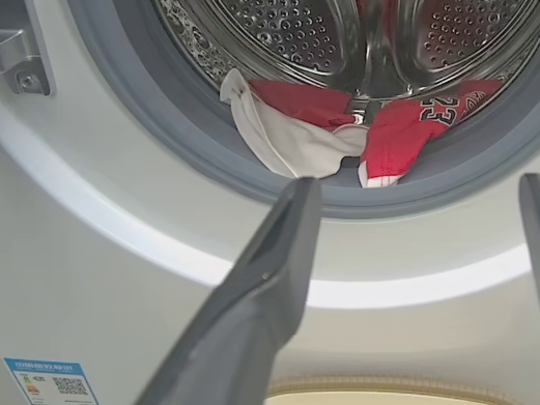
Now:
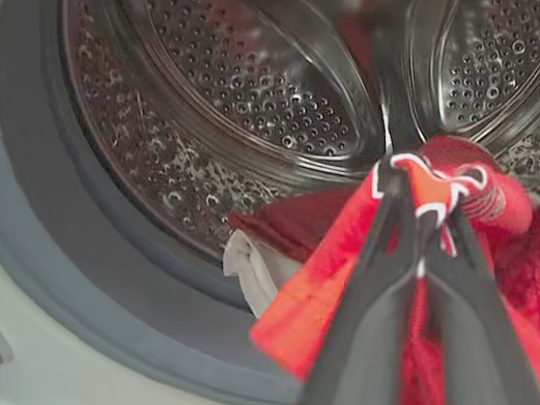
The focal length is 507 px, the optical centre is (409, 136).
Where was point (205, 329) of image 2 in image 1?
[200, 113]
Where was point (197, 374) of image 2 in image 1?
[186, 146]
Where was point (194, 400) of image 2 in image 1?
[178, 172]
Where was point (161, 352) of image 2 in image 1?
[164, 119]
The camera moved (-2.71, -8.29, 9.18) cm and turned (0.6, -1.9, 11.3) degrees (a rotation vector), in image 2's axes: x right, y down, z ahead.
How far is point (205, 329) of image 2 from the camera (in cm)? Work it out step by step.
Same point in image 1: (200, 113)
Lens distortion: small
With the camera's turn undone = (200, 113) rotated by (-0.6, 1.9, -11.3) degrees = (219, 158)
Disparity in y = 158 - 329 = -171 px
Pixels from centre = 158 - 136 = 22 px
Depth = (focal length · move down - pixels from centre · move ahead) / disparity = (507 · (-8.29) - 22 · 9.18) / (-171) = (-4203.03 - 201.96) / (-171) = -4404.99 / (-171) = 25.8 cm
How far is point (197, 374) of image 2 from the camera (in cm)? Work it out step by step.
Same point in image 1: (186, 146)
Lens distortion: small
With the camera's turn undone = (186, 146) rotated by (-0.6, 1.9, -11.3) degrees = (212, 192)
Disparity in y = 192 - 374 = -182 px
Pixels from centre = 192 - 136 = 56 px
Depth = (focal length · move down - pixels from centre · move ahead) / disparity = (507 · (-8.29) - 56 · 9.18) / (-182) = (-4203.03 - 514.08) / (-182) = -4717.11 / (-182) = 25.9 cm
